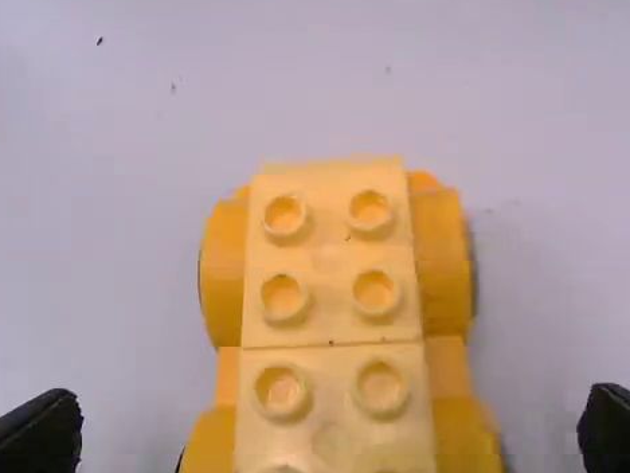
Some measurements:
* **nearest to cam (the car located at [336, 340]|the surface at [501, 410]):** The car located at [336, 340].
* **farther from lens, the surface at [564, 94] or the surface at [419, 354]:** The surface at [564, 94].
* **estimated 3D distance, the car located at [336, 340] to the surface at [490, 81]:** 109 mm.
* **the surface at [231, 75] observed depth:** 176 mm.
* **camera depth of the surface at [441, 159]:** 150 mm.
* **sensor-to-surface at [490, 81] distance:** 161 mm.
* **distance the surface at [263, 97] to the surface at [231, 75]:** 16 mm.
